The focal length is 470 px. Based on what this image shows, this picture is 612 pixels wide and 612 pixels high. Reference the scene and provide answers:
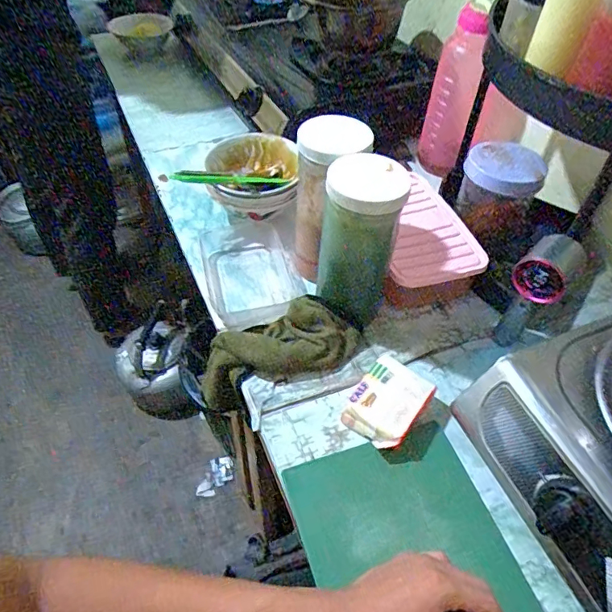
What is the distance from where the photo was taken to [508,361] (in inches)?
18.80

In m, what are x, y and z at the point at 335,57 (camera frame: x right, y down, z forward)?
(0.063, -0.530, 1.001)

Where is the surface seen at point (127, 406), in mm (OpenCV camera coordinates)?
(-489, 275, 1288)

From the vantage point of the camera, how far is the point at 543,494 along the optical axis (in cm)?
42.9

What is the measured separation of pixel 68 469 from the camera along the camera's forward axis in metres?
1.21

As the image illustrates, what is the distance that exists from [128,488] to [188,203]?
836 mm

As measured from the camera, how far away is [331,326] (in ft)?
1.93

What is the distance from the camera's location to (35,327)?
122.7cm

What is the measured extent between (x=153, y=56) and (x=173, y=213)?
0.898 feet

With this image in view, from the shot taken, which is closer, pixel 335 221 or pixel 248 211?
pixel 335 221

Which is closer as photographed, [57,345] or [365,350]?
[365,350]

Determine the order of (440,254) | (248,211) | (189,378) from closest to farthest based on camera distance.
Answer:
1. (440,254)
2. (248,211)
3. (189,378)

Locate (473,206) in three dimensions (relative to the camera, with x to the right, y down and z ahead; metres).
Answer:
(0.248, -0.147, 0.695)

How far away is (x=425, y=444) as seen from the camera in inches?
20.42

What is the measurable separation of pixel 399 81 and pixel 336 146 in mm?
566

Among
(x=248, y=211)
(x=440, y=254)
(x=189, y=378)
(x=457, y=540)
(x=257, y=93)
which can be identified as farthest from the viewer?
(x=189, y=378)

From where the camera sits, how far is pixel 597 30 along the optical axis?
1.546 ft

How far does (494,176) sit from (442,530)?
0.46m

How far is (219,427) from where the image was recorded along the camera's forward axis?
129.3 centimetres

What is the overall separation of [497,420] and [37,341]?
1175 mm

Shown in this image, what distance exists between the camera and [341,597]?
1.260 ft

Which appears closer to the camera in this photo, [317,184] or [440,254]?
[317,184]

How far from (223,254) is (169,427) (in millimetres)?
755
